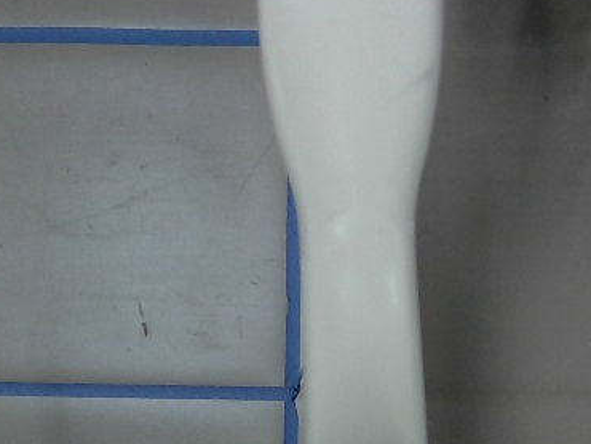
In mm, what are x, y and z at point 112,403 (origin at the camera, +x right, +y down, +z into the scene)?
(-129, 128, 522)

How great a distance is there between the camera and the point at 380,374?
0.143 meters

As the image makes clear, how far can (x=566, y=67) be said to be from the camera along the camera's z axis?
0.479 m

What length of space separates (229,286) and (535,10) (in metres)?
0.270

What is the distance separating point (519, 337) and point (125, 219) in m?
0.281

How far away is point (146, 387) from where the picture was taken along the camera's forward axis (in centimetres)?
51.9

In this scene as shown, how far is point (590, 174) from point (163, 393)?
1.073ft

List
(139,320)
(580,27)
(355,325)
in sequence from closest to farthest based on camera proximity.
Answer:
(355,325) → (580,27) → (139,320)

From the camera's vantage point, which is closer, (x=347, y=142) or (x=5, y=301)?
(x=347, y=142)

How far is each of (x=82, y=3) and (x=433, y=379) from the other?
0.342m

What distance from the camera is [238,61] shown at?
489 millimetres

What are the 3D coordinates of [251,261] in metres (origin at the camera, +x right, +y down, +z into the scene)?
(-0.030, 0.027, 0.505)

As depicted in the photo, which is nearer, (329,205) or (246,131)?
(329,205)

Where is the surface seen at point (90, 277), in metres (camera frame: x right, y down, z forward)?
(-0.141, 0.038, 0.511)

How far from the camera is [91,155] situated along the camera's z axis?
19.72 inches

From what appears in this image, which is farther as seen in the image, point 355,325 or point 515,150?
point 515,150

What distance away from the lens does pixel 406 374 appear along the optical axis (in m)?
0.144

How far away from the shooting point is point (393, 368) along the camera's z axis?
144mm

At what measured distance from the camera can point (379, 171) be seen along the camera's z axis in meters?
0.148

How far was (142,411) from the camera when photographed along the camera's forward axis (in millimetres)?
522

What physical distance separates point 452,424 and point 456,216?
14.7 centimetres

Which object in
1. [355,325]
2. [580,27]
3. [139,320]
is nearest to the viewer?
[355,325]

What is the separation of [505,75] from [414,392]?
378 mm
